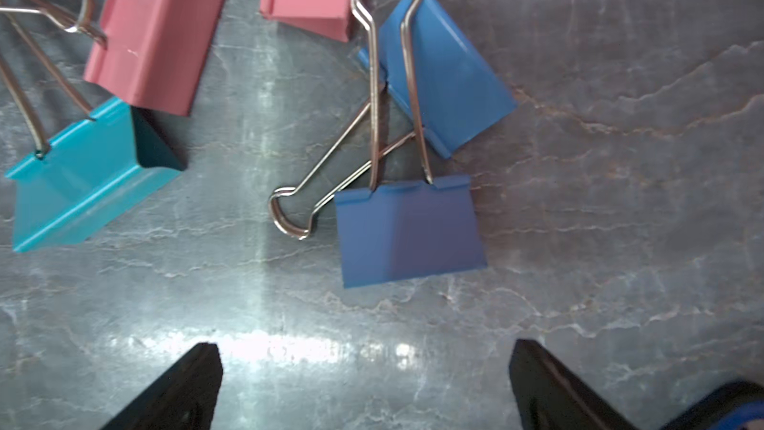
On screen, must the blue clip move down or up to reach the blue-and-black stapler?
down

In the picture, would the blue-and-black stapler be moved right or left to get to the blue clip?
left

